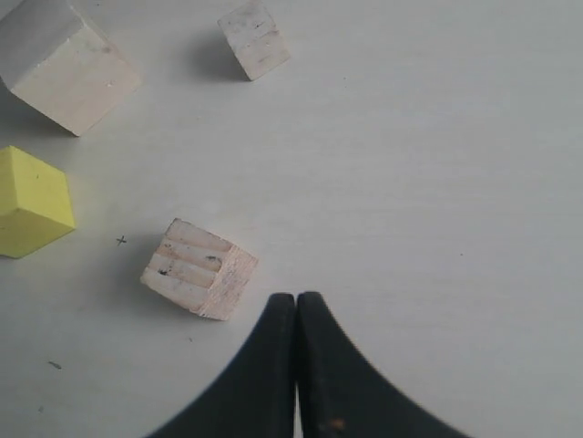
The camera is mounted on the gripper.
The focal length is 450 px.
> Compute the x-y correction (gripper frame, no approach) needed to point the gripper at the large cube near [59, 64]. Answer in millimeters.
left 182 mm, up 50 mm
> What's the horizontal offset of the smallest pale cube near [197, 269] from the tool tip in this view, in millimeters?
left 60 mm
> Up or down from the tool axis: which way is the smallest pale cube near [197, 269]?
down
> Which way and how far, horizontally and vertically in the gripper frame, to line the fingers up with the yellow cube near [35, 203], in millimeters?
left 199 mm, down 51 mm
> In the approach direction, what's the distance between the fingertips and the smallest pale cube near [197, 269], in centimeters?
15.7 cm
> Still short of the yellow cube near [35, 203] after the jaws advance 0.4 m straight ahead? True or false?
false
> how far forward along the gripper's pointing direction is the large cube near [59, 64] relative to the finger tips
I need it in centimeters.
27.8 cm
